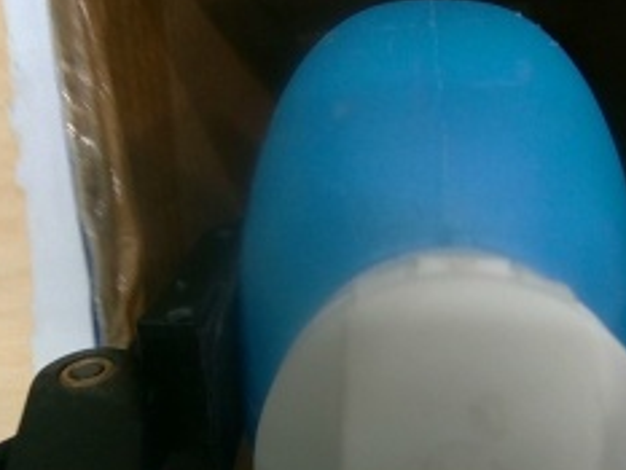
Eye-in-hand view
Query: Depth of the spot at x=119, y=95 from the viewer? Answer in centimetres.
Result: 8.8cm
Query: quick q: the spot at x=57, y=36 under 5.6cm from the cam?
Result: no
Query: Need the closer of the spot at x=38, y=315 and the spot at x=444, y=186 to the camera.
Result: the spot at x=444, y=186
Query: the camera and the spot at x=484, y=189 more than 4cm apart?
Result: yes
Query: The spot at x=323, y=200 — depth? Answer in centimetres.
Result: 7.1cm
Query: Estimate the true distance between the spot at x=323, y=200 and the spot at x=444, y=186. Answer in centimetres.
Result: 1.5cm
